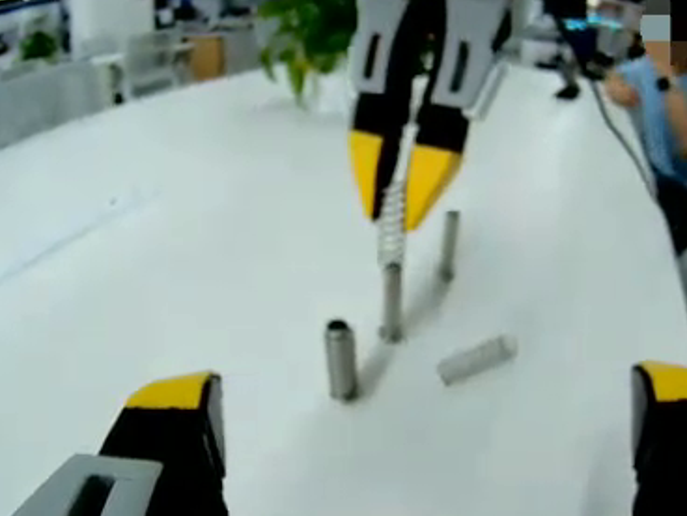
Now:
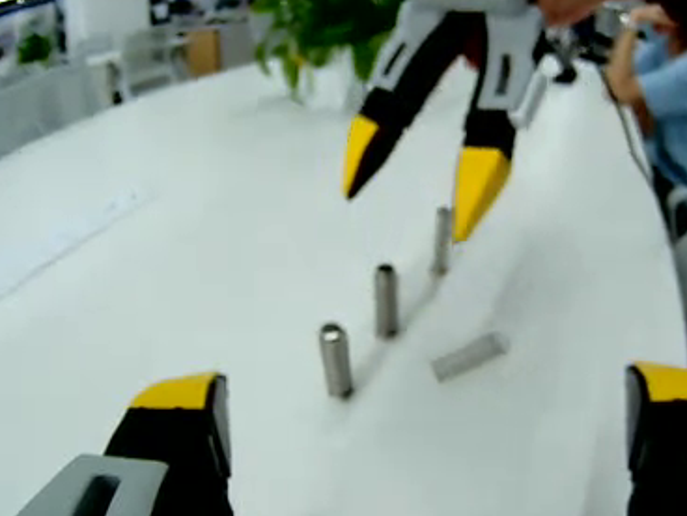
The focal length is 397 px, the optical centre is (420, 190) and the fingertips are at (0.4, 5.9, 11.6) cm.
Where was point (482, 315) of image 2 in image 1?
[490, 319]
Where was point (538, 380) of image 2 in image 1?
[544, 385]
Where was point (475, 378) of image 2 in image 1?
[481, 382]
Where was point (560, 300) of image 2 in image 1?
[568, 305]
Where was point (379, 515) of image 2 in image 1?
out of view
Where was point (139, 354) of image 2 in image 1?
[134, 351]
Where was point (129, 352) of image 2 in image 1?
[124, 349]
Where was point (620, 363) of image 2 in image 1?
[627, 364]
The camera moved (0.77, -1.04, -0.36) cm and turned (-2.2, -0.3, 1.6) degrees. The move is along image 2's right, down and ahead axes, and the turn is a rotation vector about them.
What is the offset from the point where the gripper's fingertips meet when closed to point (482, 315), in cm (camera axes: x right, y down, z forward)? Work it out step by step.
Match in image 1: (490, 319)
Lens distortion: too large to triangulate
Depth ≈ 28.2 cm
Right of the camera ≈ 4.6 cm
Down from the camera ≈ 9.2 cm
From the fingertips = (right, down, depth) − fingertips = (4.6, 9.2, 28.2) − (0.4, 5.9, 11.6) = (4.2, 3.3, 16.6) cm
Would closing now pinch that exact spot? no
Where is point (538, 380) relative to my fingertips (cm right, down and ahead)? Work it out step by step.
Match in image 1: (544, 385)
Lens distortion: too large to triangulate
Depth ≈ 22.8 cm
Right of the camera ≈ 7.7 cm
Down from the camera ≈ 12.3 cm
From the fingertips = (right, down, depth) − fingertips = (7.7, 12.3, 22.8) − (0.4, 5.9, 11.6) = (7.3, 6.4, 11.2) cm
Would closing now pinch that exact spot? no
